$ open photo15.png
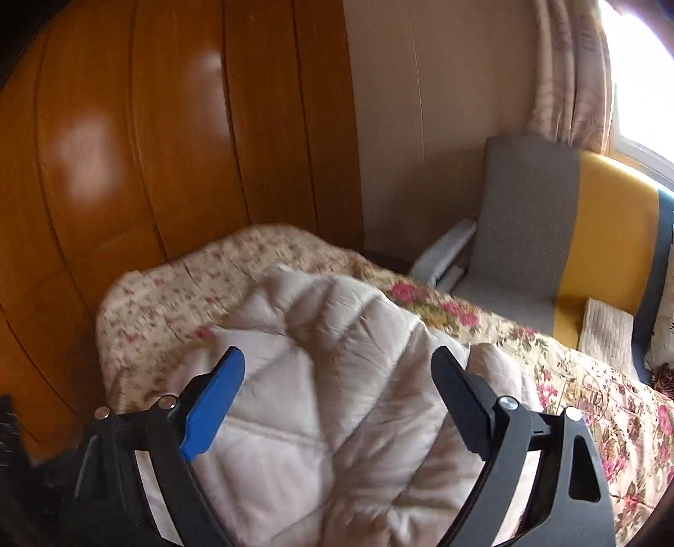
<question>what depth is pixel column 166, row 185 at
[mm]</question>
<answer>723 mm</answer>
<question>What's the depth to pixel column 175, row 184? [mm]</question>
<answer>745 mm</answer>
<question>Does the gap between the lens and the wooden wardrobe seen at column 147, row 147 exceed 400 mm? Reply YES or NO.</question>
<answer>YES</answer>
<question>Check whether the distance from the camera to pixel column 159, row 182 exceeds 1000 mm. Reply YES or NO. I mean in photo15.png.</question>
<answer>NO</answer>
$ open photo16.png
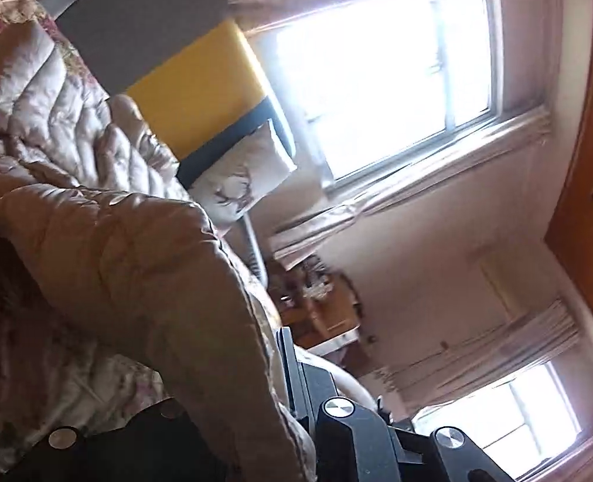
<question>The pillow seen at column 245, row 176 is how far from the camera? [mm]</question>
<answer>1457 mm</answer>
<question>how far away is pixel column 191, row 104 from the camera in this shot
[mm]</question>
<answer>1269 mm</answer>
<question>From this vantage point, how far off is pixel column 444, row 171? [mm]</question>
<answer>2221 mm</answer>
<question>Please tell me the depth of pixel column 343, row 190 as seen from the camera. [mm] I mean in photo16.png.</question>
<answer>2371 mm</answer>
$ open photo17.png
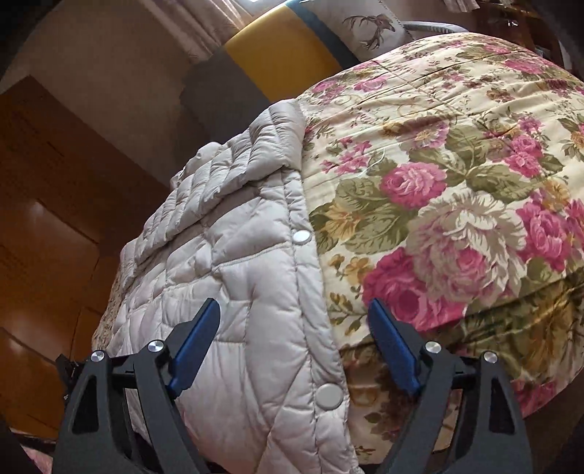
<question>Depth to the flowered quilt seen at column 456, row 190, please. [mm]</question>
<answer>124 mm</answer>
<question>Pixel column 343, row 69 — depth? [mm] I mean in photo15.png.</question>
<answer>1041 mm</answer>
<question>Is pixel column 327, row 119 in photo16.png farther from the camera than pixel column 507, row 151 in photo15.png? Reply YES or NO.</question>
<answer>YES</answer>
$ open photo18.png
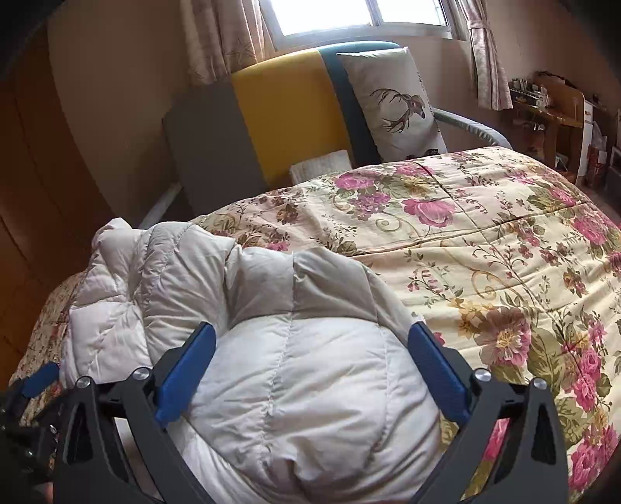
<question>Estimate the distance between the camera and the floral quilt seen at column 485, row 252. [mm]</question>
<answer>209 mm</answer>
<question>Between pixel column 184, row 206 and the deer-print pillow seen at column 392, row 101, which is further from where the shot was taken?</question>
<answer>pixel column 184, row 206</answer>
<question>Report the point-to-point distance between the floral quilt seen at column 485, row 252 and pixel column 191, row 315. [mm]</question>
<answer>280 mm</answer>
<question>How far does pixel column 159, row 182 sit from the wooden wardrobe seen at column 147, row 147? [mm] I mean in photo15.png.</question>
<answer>140 mm</answer>
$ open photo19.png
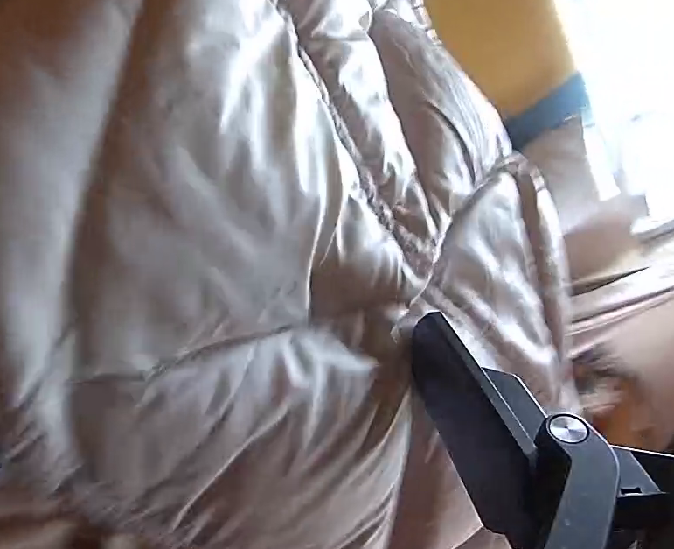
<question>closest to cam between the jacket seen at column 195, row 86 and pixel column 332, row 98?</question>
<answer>the jacket seen at column 195, row 86</answer>
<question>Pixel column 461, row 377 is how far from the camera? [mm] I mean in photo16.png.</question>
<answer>2909 mm</answer>
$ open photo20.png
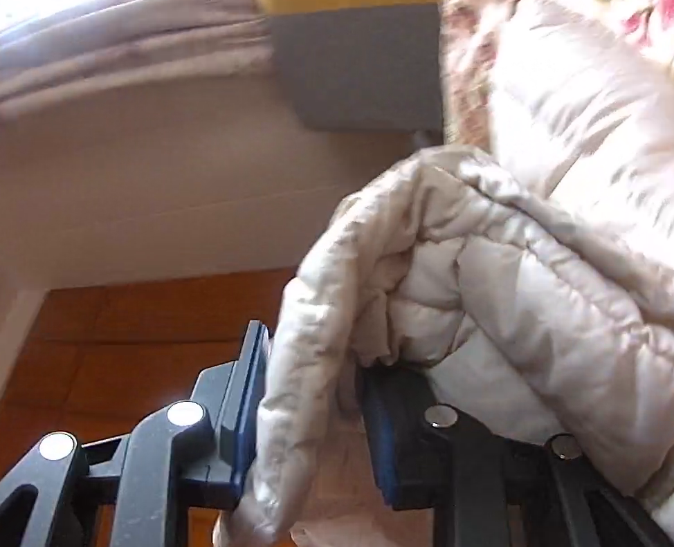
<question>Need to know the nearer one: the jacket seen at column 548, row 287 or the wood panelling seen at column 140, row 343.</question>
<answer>the jacket</answer>
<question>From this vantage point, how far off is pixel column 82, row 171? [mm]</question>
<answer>1601 mm</answer>
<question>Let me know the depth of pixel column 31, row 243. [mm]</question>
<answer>1903 mm</answer>
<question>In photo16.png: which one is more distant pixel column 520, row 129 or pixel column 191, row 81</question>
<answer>pixel column 520, row 129</answer>
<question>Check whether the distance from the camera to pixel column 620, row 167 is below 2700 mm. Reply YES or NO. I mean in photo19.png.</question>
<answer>YES</answer>
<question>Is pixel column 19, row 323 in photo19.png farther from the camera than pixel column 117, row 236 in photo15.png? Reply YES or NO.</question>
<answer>NO</answer>
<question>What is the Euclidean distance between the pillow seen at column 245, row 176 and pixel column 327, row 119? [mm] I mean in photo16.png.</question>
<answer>809 mm</answer>
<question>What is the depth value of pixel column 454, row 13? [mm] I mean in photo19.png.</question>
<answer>1117 mm</answer>
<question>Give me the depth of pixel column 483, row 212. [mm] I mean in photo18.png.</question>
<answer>244 mm</answer>
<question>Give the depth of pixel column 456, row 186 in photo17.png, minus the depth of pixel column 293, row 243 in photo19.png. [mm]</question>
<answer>26 mm</answer>
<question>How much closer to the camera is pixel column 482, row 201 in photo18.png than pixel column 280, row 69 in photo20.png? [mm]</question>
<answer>896 mm</answer>
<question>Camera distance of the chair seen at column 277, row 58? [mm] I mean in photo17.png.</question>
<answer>763 mm</answer>
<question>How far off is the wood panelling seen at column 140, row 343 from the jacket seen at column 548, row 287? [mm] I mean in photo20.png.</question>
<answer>2082 mm</answer>
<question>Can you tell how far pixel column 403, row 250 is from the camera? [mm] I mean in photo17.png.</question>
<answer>127 mm</answer>
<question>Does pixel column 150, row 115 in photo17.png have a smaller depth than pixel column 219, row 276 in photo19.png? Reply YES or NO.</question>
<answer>NO</answer>
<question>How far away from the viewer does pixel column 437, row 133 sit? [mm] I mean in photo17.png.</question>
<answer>160 mm</answer>
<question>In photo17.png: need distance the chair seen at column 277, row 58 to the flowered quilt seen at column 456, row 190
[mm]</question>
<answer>1052 mm</answer>
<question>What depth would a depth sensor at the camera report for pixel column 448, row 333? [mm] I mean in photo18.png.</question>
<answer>167 mm</answer>
